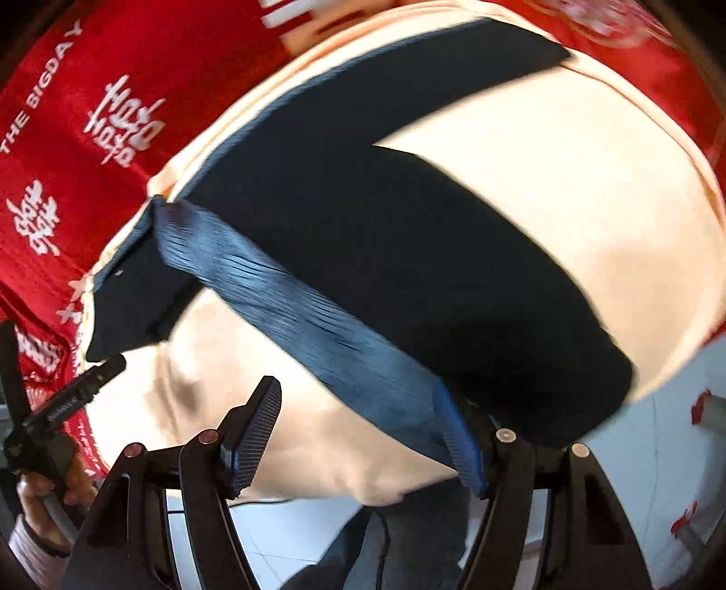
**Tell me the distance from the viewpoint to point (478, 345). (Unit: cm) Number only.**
14.8

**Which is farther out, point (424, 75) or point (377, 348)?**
point (424, 75)

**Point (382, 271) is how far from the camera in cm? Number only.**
17.4

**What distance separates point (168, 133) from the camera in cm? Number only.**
29.1

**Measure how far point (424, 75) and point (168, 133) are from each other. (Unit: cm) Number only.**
36.8

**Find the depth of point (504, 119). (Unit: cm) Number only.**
16.0

